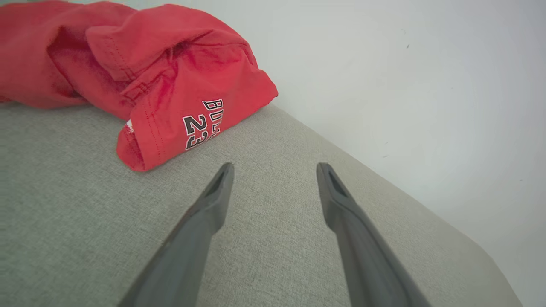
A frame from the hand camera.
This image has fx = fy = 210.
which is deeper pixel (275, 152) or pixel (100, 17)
Pixel (275, 152)
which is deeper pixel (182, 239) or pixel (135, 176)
Pixel (135, 176)
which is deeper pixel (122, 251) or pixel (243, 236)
Pixel (243, 236)
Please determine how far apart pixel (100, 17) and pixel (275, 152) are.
0.218 metres
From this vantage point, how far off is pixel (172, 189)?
0.172 metres
